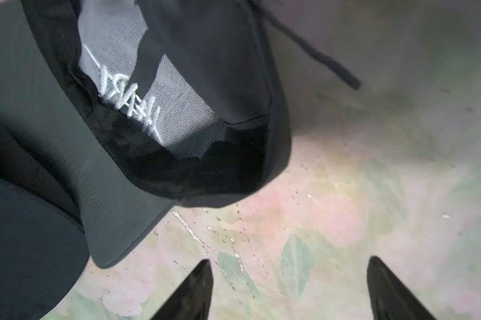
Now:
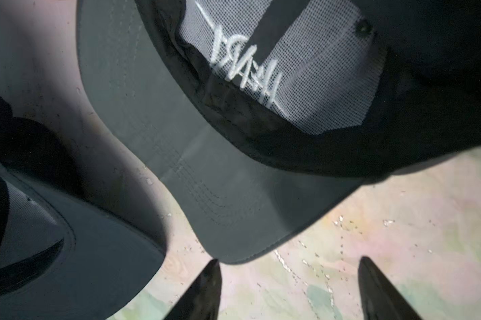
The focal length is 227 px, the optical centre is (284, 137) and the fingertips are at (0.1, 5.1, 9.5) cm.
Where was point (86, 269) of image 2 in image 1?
[4, 264]
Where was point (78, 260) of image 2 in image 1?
out of view
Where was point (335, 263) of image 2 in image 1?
[235, 224]
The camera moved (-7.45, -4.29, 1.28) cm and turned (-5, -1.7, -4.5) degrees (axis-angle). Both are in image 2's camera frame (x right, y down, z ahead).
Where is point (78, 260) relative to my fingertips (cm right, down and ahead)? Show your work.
Match in image 1: out of view, so can't triangulate
Estimated depth: about 19.6 cm
Right of the camera: about -17.9 cm
Down from the camera: about 9.9 cm
From the fingertips = (right, down, depth) - fingertips = (-17.9, 9.9, 19.6) - (0.1, 5.1, 9.5) = (-18.0, 4.8, 10.1) cm
Is that point where the fingertips would close? no
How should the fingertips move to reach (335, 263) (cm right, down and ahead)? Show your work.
Match in image 1: (235, 224)
Lens distortion: small
Corrected for the turn = (235, 224) rotated by (5, 1.7, 4.5) degrees = (238, 198)
Parallax in x = 238 - 335 = -97 px
Pixels from centre = 238 - 284 = -46 px
Depth = (focal length * move right - pixels from centre * move ahead) / parallax = (227 * (-7.45) - (-46) * 1.28) / (-97) = (-1691.15 - (-58.88)) / (-97) = -1632.27 / (-97) = 16.8 cm
Right of the camera: about 3.8 cm
Down from the camera: about 8.7 cm
From the fingertips = (right, down, depth) - fingertips = (3.8, 8.7, 16.8) - (0.1, 5.1, 9.5) = (3.7, 3.6, 7.3) cm
Is that point where the fingertips would close? no
